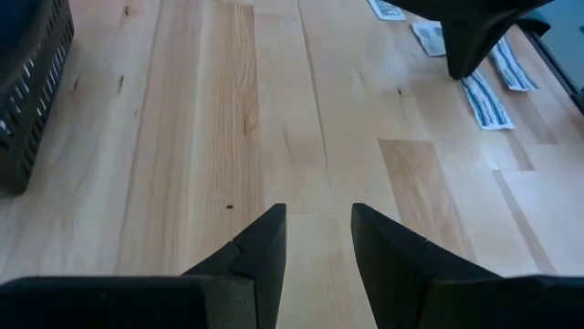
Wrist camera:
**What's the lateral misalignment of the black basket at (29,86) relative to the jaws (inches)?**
5.6 in to the left

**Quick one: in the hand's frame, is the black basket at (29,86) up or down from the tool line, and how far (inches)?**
1.7 in up

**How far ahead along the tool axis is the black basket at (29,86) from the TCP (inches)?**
2.1 in

